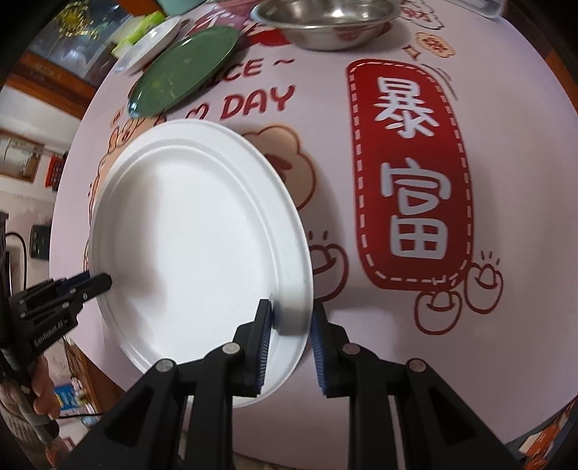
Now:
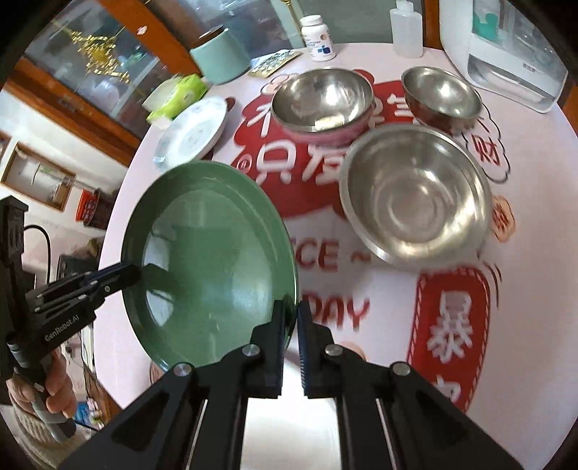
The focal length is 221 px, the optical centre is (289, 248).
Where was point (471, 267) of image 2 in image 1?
[408, 64]
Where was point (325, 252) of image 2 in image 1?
[250, 66]
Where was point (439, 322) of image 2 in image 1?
[383, 99]
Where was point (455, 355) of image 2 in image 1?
[419, 132]
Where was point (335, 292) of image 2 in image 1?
[257, 88]
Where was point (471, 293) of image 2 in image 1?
[415, 81]
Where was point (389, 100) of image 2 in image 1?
out of view
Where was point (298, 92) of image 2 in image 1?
out of view
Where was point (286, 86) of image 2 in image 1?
out of view
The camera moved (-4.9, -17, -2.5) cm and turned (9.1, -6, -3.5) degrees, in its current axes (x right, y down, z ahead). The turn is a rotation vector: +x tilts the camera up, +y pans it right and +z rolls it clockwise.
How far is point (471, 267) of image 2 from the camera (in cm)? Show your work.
Match in image 1: (408, 64)
Lens distortion: too large to triangulate
Depth ≈ 17.3 cm
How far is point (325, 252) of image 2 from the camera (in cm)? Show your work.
Match in image 1: (250, 66)
Lens distortion: too large to triangulate
Depth ≈ 23.1 cm
